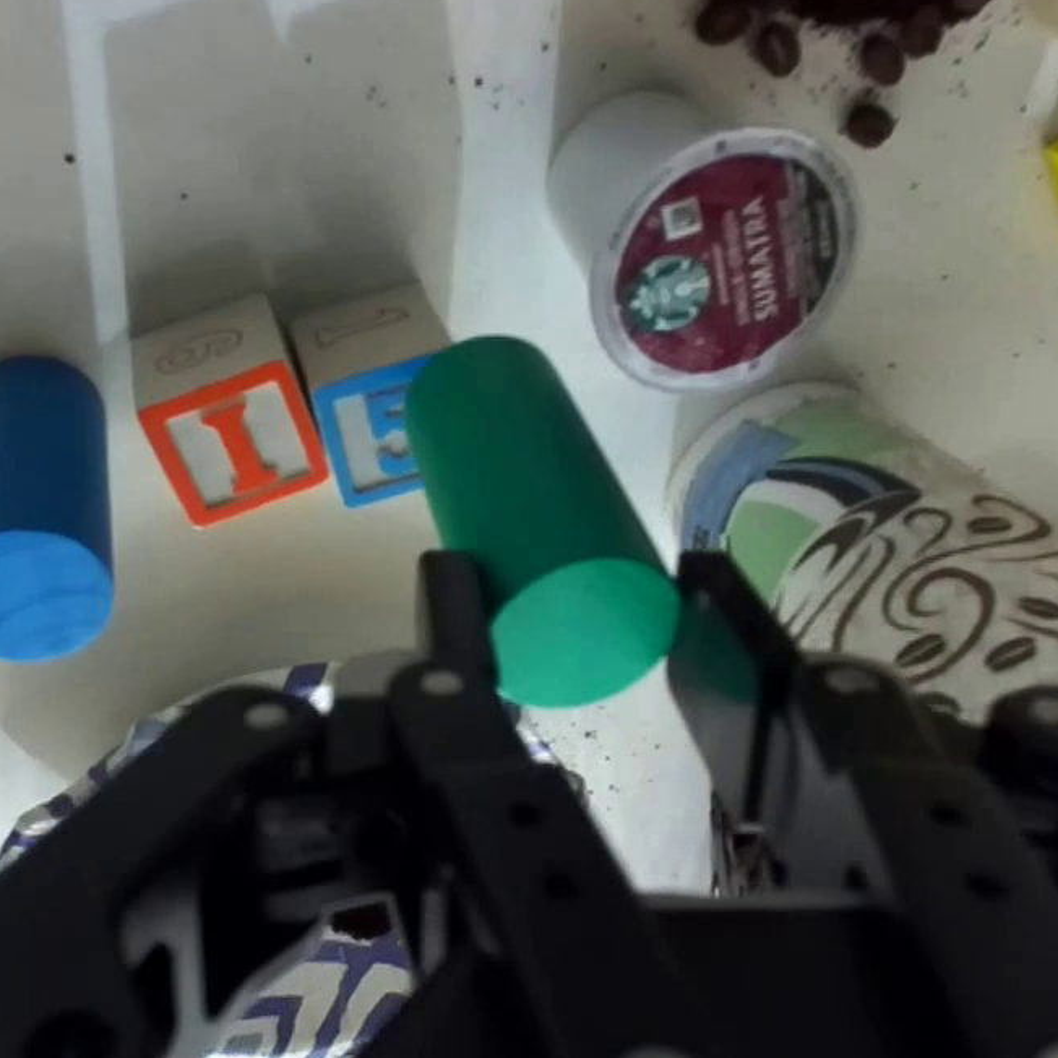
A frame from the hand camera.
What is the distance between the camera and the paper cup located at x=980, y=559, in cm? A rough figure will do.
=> 21
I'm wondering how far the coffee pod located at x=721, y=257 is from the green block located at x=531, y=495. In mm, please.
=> 68
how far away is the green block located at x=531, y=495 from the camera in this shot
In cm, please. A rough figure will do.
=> 17
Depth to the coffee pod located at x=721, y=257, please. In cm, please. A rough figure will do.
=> 20
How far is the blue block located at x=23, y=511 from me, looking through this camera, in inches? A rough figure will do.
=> 8
